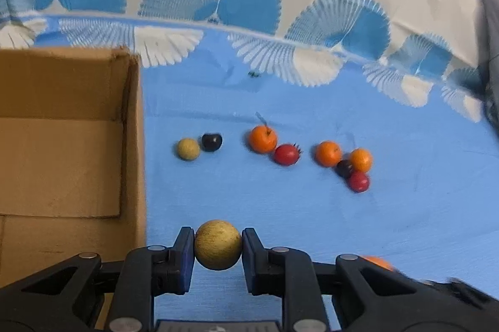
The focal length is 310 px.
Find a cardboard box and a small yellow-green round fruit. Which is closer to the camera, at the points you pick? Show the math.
Cardboard box: at (17, 152), depth ≈ 30.3 cm
Small yellow-green round fruit: at (217, 239), depth ≈ 13.0 cm
Depths: 13.0 < 30.3
Closer: small yellow-green round fruit
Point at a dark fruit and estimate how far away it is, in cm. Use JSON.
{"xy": [212, 142], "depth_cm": 39.8}
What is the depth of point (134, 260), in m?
0.093
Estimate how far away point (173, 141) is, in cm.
40.3
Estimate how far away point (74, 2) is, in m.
0.470
